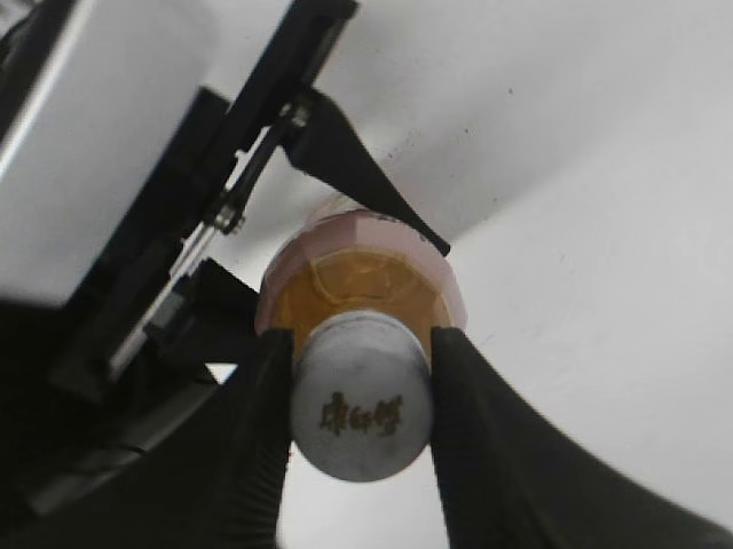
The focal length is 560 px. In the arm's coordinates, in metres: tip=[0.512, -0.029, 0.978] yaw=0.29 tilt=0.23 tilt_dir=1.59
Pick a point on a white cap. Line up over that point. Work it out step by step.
White cap: pixel (361, 395)
Spot straight below the gripper: (363, 371)
Gap right in the picture ~ -0.001 m
Gap up in the picture ~ 0.002 m
Picture right, in the arm's axes = (cos(yaw), sin(yaw)) = (cos(0.29), sin(0.29)) = (0.958, 0.286)
Picture up, in the arm's axes = (-sin(yaw), cos(yaw)) = (-0.286, 0.958)
Move = gap right * picture right + gap up * picture up = -0.001 * (0.958, 0.286) + 0.002 * (-0.286, 0.958) = (-0.002, 0.002) m
New position = tip + move = (0.512, -0.029) + (-0.002, 0.002) = (0.510, -0.027) m
Length of the move = sqrt((-0.002)**2 + 0.002**2) = 0.003 m
Already lined up (within 0.02 m)? 0.003 < 0.02, so yes
